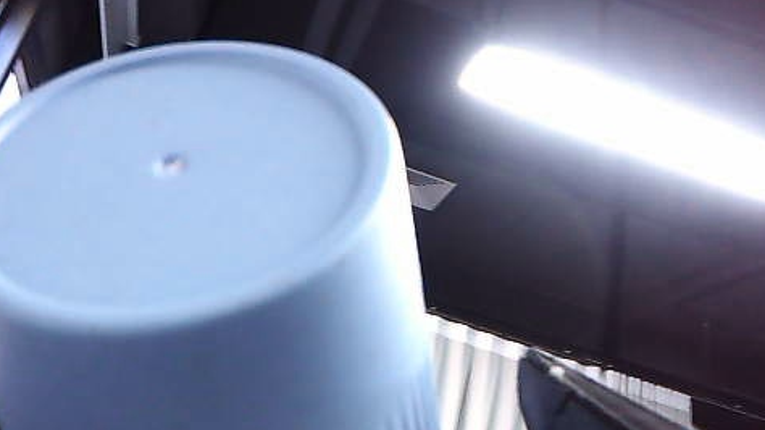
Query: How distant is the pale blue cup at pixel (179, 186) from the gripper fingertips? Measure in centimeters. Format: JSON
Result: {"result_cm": 5.7}
